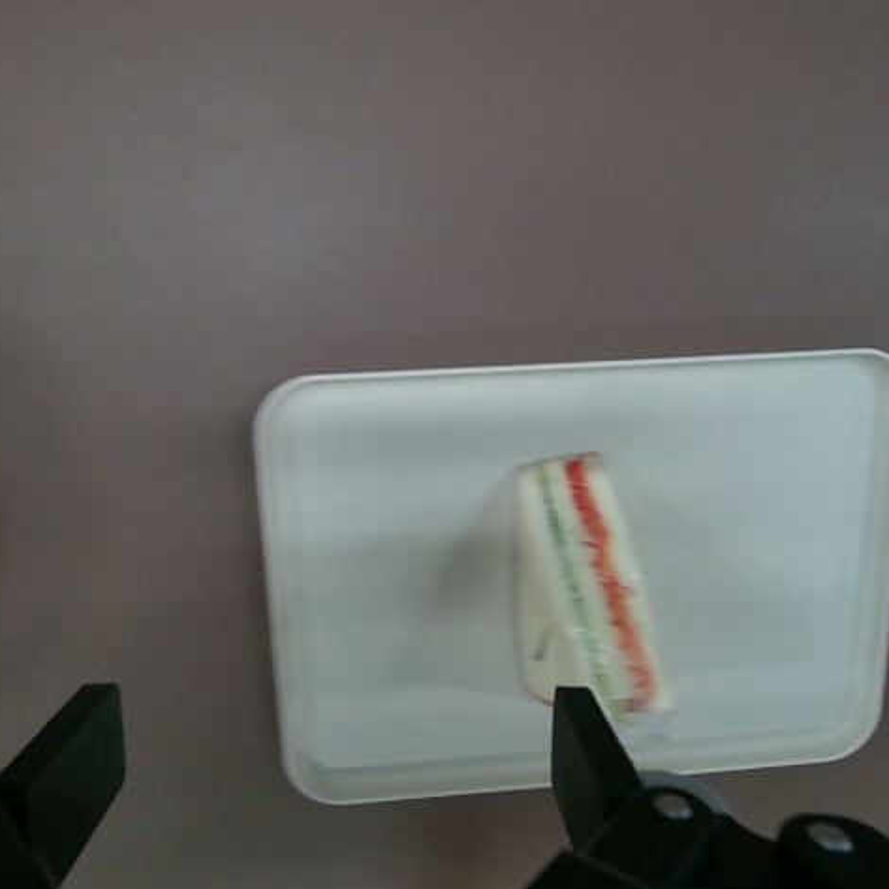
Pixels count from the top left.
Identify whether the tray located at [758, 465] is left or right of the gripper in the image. Easy: right.
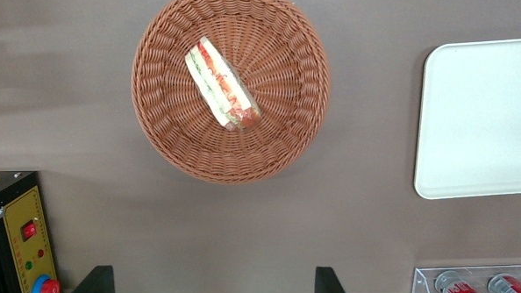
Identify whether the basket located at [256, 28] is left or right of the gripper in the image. Easy: right.
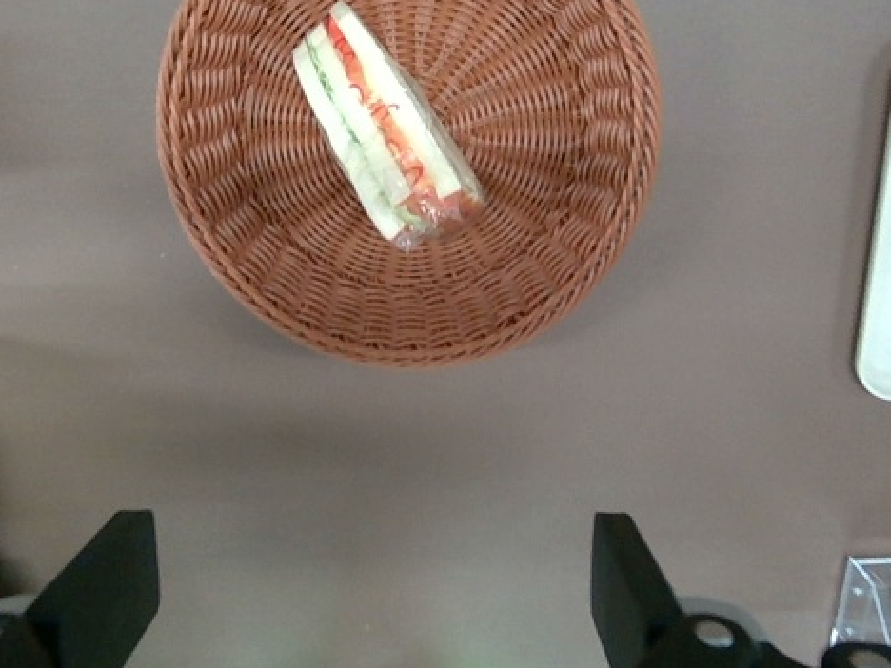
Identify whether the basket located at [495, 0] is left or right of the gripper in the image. Easy: right.
